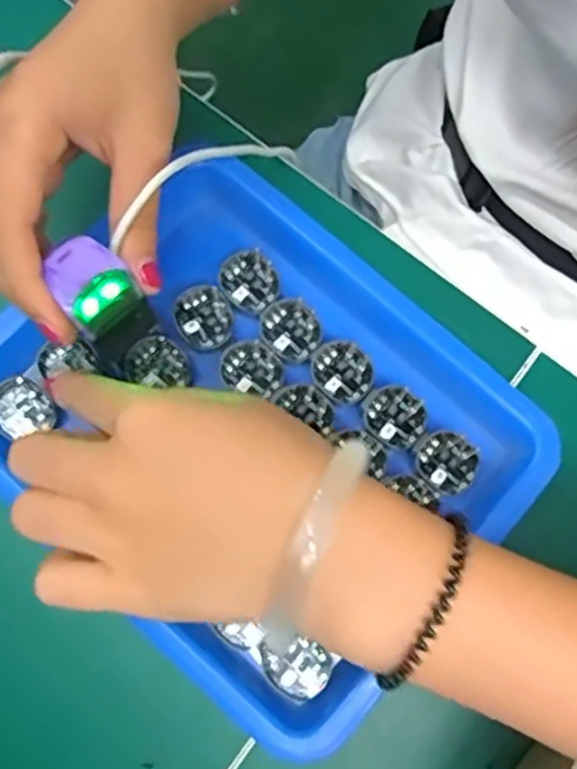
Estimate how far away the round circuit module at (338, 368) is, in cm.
32.0
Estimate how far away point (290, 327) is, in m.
0.32
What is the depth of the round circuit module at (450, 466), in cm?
31.2
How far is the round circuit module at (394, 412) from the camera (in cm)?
31.6
